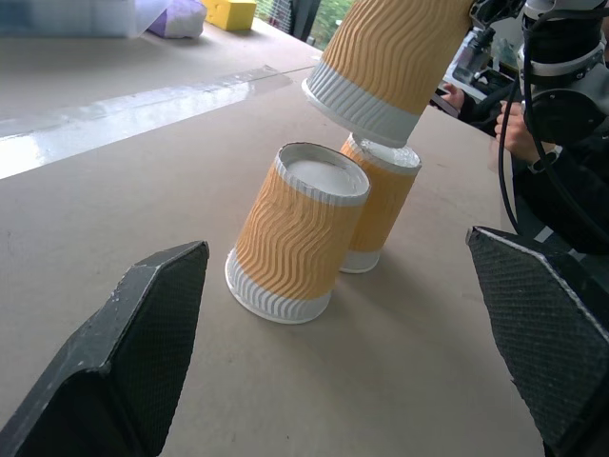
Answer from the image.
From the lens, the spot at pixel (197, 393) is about 16.6 centimeters away.
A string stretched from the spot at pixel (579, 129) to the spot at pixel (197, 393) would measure 39.5 centimeters.
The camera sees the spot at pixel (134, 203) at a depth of 25.0 centimeters.
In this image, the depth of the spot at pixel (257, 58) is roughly 59.6 centimeters.
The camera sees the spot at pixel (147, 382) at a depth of 6.6 centimeters.
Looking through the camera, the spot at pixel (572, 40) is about 30.3 centimeters away.
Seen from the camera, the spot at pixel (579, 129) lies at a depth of 34.9 centimeters.
